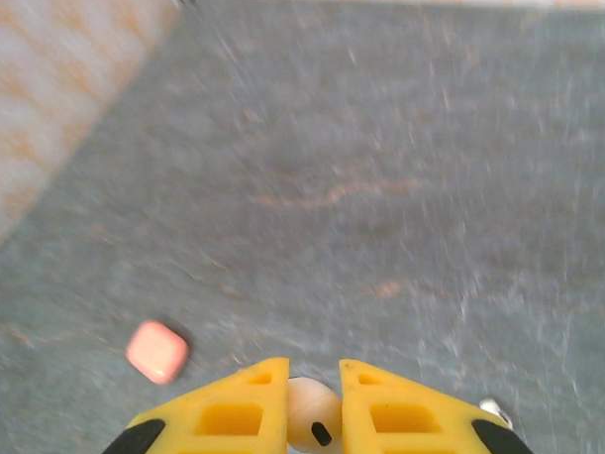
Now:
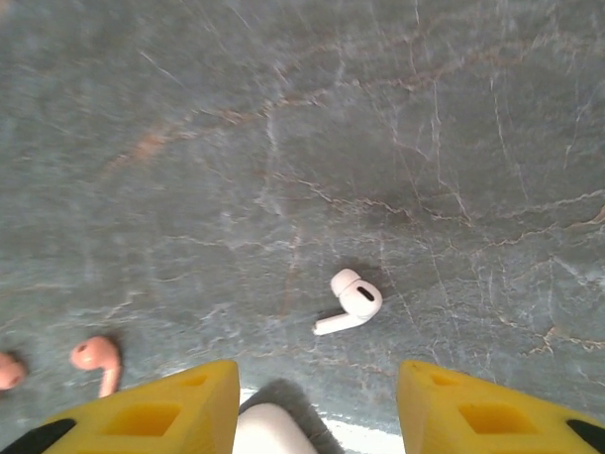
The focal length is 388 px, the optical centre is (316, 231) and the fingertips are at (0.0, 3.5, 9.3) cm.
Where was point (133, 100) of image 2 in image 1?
[386, 263]
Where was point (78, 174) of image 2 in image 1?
[341, 291]
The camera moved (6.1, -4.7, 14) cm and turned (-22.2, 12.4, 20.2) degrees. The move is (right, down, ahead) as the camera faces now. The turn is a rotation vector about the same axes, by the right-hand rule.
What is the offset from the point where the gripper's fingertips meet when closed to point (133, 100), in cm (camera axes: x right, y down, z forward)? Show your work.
In image 1: (386, 263)
Lens distortion: small
Corrected for the turn = (386, 263) rotated by (22.2, -12.4, -20.2) degrees = (283, 100)
Disparity in x = 283 - 133 = 150 px
Pixels from centre = 283 - 316 = -33 px
Depth = (focal length · move right - pixels from centre · move ahead) / disparity = (388 · 6.1 - (-33) · 14) / 150 = (2366.8 - (-462)) / 150 = 2828.8 / 150 = 18.9 cm
Right of the camera = (x - centre x) · depth / focal length = (133 - 316) · 18.9 / 388 = -8.9 cm
Down from the camera = (y - centre y) · depth / focal length = (100 - 231) · 18.9 / 388 = -6.4 cm
From the fingertips = (right, down, depth) - fingertips = (-8.9, -6.4, 18.9) - (0.0, 3.5, 9.3) = (-8.9, -9.9, 9.6) cm
Between the fingers? no
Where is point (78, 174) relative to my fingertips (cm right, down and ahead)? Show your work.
In image 1: (341, 291)
Lens distortion: small
Corrected for the turn = (341, 291) rotated by (22.2, -12.4, -20.2) degrees = (250, 143)
Disparity in x = 250 - 78 = 172 px
Pixels from centre = 250 - 316 = -66 px
Depth = (focal length · move right - pixels from centre · move ahead) / disparity = (388 · 6.1 - (-66) · 14) / 172 = (2366.8 - (-924)) / 172 = 3290.8 / 172 = 19.1 cm
Right of the camera ≈ -11.9 cm
Down from the camera ≈ -2.8 cm
From the fingertips = (right, down, depth) - fingertips = (-11.9, -2.8, 19.1) - (0.0, 3.5, 9.3) = (-11.9, -6.3, 9.8) cm
Between the fingers? no
